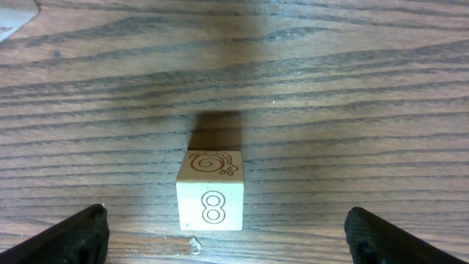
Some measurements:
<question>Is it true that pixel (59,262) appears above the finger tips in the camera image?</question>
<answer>No.</answer>
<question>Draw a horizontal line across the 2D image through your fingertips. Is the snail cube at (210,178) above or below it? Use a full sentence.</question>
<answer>In the 2D image, the snail cube at (210,178) is above the fingertips.</answer>
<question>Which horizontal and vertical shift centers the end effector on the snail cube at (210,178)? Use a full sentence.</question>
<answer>Depth aside, aligning with the snail cube at (210,178) needs a move of 0.010 m left and 0.008 m up.</answer>
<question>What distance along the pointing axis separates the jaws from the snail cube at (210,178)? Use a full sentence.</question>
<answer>The approach depth from the fingertips to the snail cube at (210,178) is about 0.015 m.</answer>
